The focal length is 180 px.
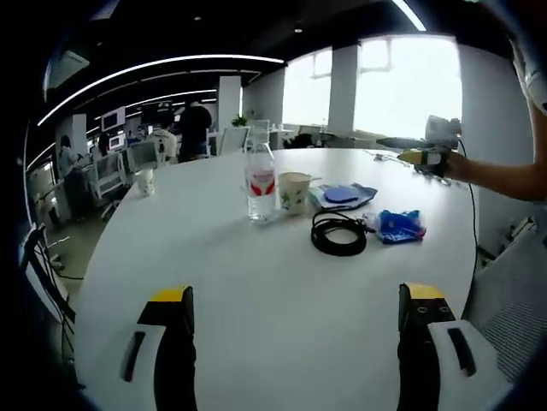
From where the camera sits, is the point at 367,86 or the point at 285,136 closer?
the point at 367,86

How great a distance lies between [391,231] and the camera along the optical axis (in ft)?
1.120

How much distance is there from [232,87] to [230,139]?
4.238 metres

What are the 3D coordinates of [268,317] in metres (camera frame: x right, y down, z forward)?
(-0.026, 0.125, 0.186)

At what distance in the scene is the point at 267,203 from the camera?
0.346 metres

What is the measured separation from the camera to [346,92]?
259.7 cm

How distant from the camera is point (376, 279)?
0.785ft

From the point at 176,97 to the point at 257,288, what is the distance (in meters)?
6.648

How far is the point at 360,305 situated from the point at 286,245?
0.523ft

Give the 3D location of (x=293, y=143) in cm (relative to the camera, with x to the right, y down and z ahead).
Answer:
(3.8, -108.1, 276.3)

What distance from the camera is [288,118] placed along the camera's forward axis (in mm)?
4170

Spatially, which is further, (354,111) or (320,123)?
(320,123)

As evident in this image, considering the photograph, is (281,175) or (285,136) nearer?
(281,175)

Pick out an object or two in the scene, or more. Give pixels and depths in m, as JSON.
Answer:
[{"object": "blue pouch", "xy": [342, 195], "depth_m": 0.483}, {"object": "white table", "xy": [256, 282], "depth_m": 0.233}]

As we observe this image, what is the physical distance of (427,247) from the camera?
304 millimetres

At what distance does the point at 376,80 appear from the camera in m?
2.054

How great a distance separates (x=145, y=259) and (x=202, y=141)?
2.534 m

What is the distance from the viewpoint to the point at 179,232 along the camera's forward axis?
0.318m
